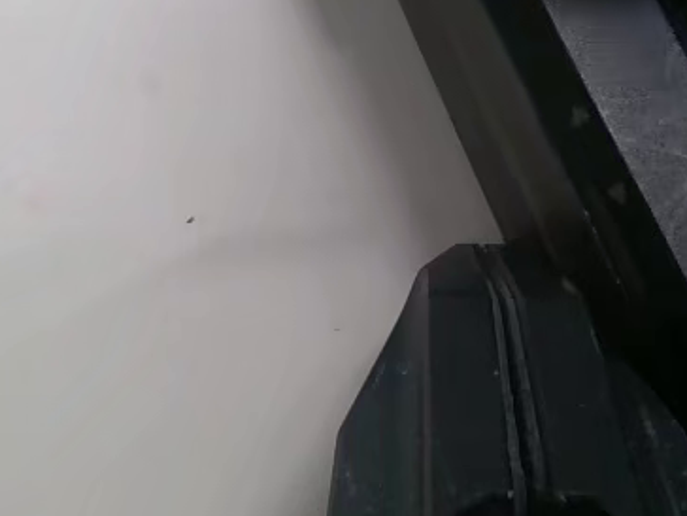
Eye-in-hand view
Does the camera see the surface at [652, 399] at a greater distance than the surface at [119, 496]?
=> No
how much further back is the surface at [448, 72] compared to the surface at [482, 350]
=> Approximately 0.042 meters
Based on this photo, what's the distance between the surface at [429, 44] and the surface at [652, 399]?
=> Approximately 0.067 meters
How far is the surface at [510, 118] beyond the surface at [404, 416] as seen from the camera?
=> Approximately 0.022 meters
